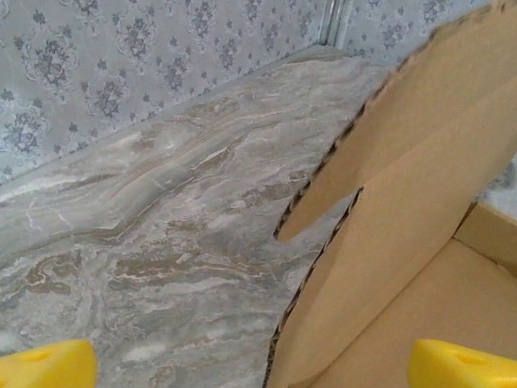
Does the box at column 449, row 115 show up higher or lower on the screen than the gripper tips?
higher
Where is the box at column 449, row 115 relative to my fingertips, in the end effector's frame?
right 2.8 inches, up 2.0 inches and forward 2.5 inches
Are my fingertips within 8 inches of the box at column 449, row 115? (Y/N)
Y
